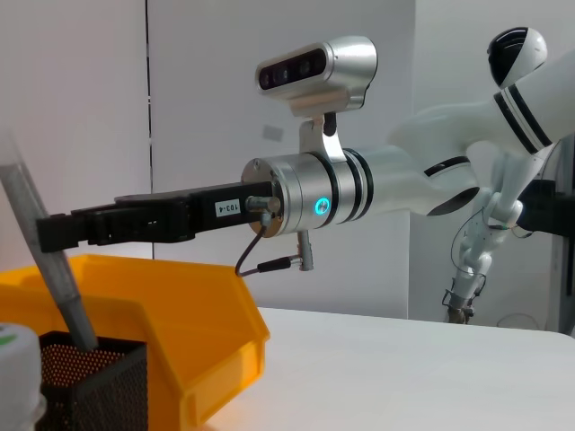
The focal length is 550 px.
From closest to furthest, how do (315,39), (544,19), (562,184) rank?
(315,39) < (562,184) < (544,19)

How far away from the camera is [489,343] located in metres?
0.651

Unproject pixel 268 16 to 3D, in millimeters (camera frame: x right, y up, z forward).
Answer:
(-19, 296, 809)

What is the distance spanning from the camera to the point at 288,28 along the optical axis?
0.805 m

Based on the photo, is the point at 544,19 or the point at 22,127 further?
the point at 544,19

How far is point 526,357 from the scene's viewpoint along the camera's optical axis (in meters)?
0.603

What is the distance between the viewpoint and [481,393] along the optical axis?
51.4cm

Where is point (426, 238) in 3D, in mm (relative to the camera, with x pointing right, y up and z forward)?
(704, -100, 2668)

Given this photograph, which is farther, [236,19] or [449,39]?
[449,39]

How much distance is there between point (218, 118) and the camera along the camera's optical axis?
0.840m

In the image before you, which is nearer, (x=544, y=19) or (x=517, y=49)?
(x=517, y=49)

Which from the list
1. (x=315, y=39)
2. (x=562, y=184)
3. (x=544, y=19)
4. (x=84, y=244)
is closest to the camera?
(x=84, y=244)

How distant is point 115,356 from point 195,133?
1.813ft

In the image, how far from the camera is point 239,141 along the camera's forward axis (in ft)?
2.748

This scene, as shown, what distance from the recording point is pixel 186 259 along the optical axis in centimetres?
87.4

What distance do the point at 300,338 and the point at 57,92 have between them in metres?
0.411

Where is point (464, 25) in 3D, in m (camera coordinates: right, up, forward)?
(0.831, 0.878, 2.518)

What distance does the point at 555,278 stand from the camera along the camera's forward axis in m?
1.887

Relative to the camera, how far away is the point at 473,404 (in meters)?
0.493

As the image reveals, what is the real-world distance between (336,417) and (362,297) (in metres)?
0.363

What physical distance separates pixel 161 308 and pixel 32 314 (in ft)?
0.423

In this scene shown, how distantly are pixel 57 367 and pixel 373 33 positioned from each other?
62.4cm

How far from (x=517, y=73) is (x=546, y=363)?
1.550 meters
